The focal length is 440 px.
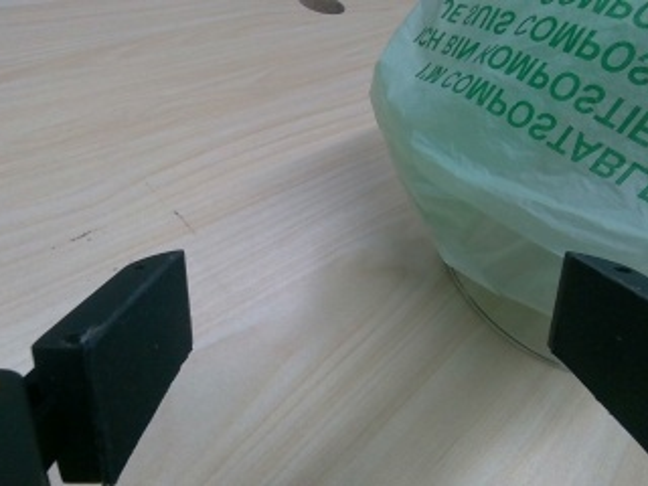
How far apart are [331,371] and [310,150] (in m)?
0.15

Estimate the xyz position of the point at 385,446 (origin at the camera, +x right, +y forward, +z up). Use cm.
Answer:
(2.5, 17.4, -8.1)

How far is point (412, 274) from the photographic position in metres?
0.24

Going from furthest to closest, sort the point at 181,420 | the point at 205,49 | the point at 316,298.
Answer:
the point at 205,49 → the point at 316,298 → the point at 181,420

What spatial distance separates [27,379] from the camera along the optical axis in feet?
0.21

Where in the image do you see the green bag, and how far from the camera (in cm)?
(580, 142), 13.8 cm

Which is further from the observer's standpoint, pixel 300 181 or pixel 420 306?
pixel 300 181

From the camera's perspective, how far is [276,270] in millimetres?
219

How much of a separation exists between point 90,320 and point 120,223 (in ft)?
0.55

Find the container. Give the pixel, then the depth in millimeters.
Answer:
(501,308), 227 millimeters

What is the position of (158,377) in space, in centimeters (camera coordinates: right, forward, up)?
(-3.1, 8.3, -2.5)

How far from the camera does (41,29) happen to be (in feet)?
1.04

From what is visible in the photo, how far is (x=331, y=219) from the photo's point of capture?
25.1 centimetres

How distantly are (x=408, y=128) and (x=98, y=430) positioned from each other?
14.6 cm

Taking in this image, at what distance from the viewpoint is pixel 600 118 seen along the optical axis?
0.14 metres

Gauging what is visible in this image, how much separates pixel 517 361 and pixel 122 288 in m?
0.20

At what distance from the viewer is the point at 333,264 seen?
0.23 metres

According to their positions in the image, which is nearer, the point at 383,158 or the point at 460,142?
the point at 460,142

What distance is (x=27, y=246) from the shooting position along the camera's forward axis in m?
0.20
